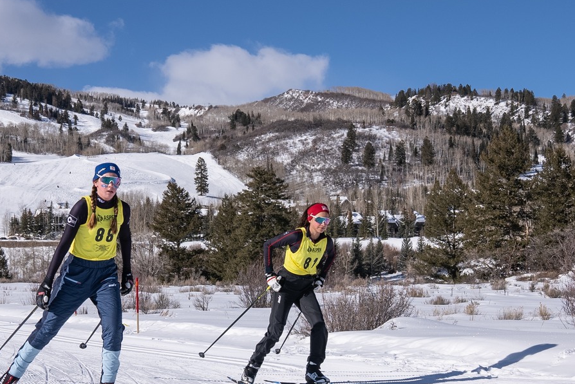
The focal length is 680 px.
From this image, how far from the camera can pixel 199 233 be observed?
4716 cm

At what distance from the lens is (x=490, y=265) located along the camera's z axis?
126 ft

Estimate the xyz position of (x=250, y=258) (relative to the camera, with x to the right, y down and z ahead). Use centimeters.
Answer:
(-206, 374, 3767)

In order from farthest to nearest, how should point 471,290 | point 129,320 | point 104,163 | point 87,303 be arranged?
point 471,290 > point 87,303 > point 129,320 > point 104,163

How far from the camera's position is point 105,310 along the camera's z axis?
6480 mm

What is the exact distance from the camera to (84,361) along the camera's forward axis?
9.75m

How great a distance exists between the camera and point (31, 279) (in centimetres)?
4357

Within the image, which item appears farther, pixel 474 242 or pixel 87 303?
pixel 474 242

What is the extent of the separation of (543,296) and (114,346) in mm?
20691

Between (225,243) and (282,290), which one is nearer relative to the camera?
(282,290)

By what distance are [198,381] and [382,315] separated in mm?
6351

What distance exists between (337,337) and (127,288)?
621cm

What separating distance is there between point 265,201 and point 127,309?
63.9ft

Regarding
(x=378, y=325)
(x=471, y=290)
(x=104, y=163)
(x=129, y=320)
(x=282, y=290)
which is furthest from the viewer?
(x=471, y=290)

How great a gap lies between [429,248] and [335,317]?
29929mm

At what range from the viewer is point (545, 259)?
2163cm

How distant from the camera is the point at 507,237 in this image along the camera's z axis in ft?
138

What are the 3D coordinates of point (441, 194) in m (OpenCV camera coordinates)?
(10.25, 0.28, 44.91)

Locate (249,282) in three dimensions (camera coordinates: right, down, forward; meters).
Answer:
(-1.32, 3.22, 23.70)

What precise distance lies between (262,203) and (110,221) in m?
33.9

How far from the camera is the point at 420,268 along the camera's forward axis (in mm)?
42675

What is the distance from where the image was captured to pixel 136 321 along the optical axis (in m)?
15.7

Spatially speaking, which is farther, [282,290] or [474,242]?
[474,242]
